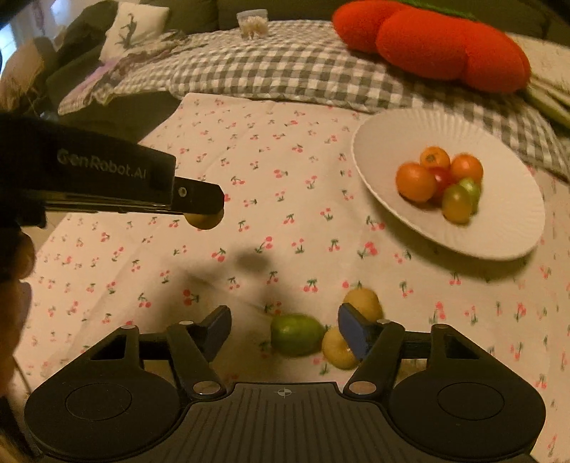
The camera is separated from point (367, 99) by 32.1 cm.
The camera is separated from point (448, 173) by 21.2 cm.
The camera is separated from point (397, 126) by 26.3 cm.
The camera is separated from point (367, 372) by 6.3 cm.
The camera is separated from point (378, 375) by 6.1 cm.
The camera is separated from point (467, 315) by 16.7 cm.
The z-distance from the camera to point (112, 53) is 81.6 cm.
